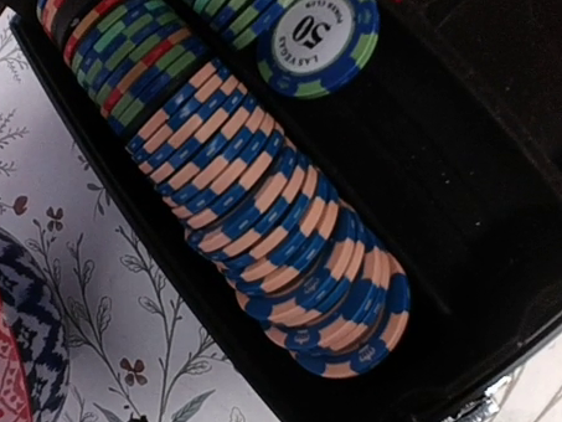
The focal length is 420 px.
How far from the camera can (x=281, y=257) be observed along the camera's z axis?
10.0cm

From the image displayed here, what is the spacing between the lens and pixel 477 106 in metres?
0.102

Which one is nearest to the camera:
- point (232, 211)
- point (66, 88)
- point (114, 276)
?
point (232, 211)

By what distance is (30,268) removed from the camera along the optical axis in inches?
5.22

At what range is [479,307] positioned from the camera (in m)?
0.100

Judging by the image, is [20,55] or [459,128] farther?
[20,55]

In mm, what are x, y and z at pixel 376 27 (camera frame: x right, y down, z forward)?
(25, -47, 101)

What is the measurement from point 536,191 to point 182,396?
0.475 ft

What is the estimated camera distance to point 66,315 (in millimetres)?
171

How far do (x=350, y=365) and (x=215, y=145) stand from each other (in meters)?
0.065

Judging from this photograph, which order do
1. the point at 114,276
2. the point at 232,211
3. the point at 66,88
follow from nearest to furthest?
the point at 232,211 < the point at 66,88 < the point at 114,276

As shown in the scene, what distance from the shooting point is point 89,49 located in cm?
11.1

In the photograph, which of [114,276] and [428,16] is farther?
[114,276]

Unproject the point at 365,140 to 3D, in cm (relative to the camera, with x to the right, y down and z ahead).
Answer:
(2.5, -2.1, 12.1)

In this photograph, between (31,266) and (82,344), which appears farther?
(82,344)

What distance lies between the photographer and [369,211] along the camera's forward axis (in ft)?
0.359

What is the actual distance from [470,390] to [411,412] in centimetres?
1.6

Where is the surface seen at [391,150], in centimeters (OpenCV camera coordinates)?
(3.3, -1.8, 12.3)

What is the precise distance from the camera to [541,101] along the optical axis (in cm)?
10.9

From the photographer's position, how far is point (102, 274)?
16.3 centimetres

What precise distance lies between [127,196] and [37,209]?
8.5 cm

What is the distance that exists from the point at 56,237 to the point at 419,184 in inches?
5.94

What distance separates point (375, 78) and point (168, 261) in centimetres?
8.1
